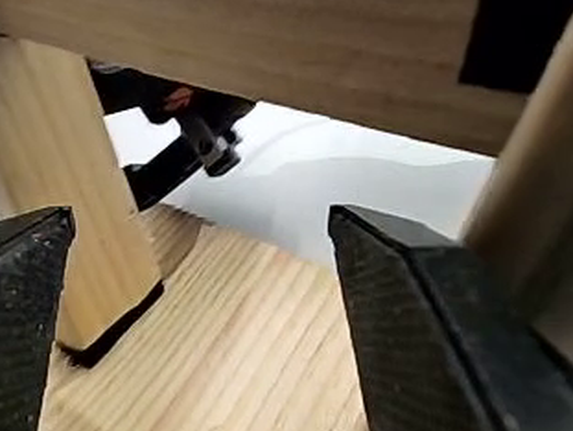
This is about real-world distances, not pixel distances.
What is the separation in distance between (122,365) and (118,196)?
0.063 meters

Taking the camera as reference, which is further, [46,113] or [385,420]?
[46,113]

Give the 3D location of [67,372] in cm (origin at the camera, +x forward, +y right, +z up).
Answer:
(19.5, -7.9, -5.7)

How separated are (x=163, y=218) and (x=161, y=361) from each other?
79 millimetres

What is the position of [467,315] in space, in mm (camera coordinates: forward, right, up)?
(68, 19, -11)

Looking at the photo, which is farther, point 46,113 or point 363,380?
point 46,113

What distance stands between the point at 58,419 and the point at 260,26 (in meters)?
0.153

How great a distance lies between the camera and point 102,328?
0.198 m

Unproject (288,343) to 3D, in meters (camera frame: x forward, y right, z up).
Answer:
(0.205, 0.000, -0.045)

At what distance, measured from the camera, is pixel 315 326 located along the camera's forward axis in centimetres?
21.1

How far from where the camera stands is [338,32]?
84 millimetres

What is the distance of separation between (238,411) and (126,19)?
13.1 centimetres

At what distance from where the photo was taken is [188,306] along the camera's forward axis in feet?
0.715

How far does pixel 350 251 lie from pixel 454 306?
0.090 ft

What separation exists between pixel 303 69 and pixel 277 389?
12.9cm

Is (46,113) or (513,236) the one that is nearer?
(513,236)

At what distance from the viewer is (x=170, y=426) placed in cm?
18.0

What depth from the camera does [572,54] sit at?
68 millimetres

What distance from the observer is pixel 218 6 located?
92 mm

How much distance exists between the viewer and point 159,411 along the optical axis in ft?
0.604

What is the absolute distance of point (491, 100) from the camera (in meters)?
0.079
